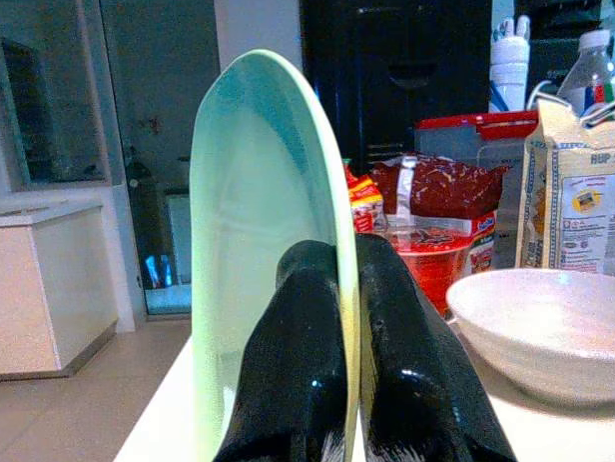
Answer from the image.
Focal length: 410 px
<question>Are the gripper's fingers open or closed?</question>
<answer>Closed on the rim of a dish</answer>
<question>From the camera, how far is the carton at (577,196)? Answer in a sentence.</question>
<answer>The estimated depth of the carton at (577,196) from the camera is 15.6in.</answer>
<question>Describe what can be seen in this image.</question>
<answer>A black gripper holds a pale green dish on its edge above a white table. On the right are a white bowl, a red tub, snack packets, a paper-like bag and a plastic bottle. Behind them are a dark cabinet, a glass door and a pale counter on a tiled floor.</answer>
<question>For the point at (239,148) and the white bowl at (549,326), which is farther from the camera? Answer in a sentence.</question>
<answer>Of the point at (239,148) and the white bowl at (549,326), the one with the larger depth is the white bowl at (549,326).</answer>
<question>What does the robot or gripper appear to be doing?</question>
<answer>Picking up or moving a pale green dish</answer>
